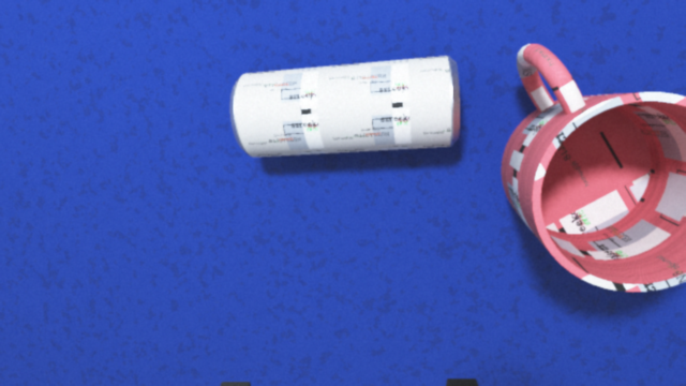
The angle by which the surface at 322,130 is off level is 25 degrees.
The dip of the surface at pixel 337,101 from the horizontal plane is 10 degrees.
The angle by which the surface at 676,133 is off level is 90 degrees.
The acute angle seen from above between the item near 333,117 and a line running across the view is 4 degrees.
